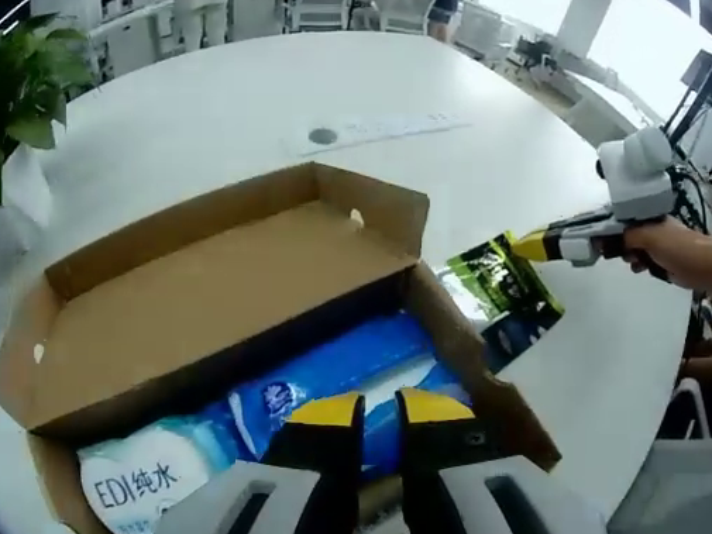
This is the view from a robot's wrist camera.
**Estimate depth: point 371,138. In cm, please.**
approximately 38.6 cm

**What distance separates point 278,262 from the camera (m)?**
approximately 0.197 m

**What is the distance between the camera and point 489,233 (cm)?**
approximately 32.0 cm

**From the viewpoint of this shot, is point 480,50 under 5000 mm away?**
yes

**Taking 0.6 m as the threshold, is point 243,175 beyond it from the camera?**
no

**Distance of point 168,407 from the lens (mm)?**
approximately 139 mm

